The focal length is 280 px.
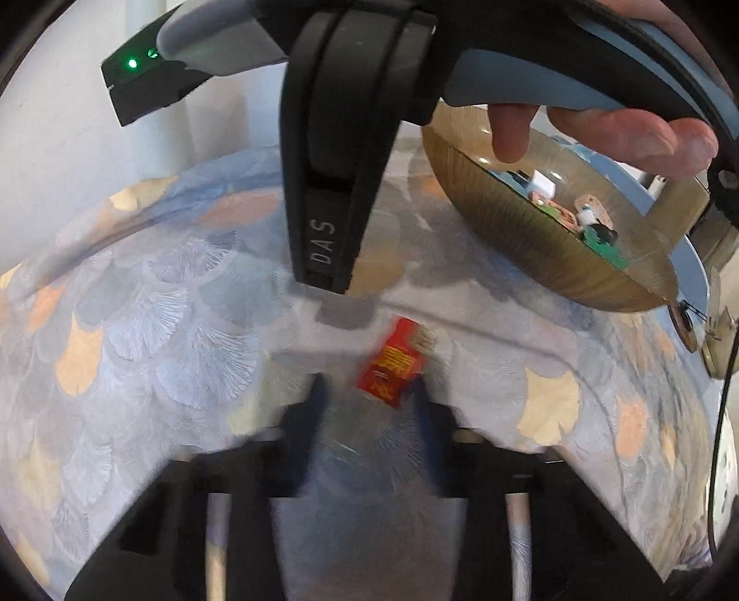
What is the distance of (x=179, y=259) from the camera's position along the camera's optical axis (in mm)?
136

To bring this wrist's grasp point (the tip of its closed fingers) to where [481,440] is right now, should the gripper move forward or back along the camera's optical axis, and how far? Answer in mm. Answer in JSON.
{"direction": "back", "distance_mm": 51}

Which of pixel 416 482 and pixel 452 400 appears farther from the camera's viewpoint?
pixel 452 400

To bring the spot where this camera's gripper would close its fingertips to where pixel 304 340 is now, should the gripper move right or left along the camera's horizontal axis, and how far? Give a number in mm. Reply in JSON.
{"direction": "left", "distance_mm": 31}

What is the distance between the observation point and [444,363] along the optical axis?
14.4 cm

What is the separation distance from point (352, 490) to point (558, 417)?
122 millimetres

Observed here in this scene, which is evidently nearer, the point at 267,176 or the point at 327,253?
the point at 327,253

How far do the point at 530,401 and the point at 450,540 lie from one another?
87 mm

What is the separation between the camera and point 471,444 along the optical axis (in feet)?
0.26

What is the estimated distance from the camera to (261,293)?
144 mm

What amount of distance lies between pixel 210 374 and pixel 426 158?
25.7 centimetres

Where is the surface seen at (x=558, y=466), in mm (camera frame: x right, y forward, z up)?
(58, 62, -48)

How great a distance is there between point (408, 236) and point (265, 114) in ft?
0.61

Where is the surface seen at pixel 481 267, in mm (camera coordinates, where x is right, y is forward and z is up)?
(80, 187, 29)

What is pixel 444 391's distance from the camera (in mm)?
135

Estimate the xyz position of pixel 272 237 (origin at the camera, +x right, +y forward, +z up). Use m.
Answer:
(-0.056, 0.160, 0.043)

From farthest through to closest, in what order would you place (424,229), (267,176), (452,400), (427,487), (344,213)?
1. (424,229)
2. (267,176)
3. (452,400)
4. (427,487)
5. (344,213)

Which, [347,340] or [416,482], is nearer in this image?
[416,482]

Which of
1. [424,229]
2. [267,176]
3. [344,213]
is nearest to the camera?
[344,213]

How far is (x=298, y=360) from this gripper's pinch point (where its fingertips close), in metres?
0.03

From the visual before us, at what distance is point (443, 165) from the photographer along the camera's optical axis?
0.15m

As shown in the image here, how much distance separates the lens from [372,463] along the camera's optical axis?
11.2 cm

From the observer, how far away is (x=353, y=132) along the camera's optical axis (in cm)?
4.5

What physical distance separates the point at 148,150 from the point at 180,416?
163 millimetres

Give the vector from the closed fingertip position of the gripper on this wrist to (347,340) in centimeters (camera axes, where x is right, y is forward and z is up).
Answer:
(-1.0, 1.4, 1.8)

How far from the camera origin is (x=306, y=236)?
0.07 meters

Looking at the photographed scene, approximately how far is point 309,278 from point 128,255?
0.461ft
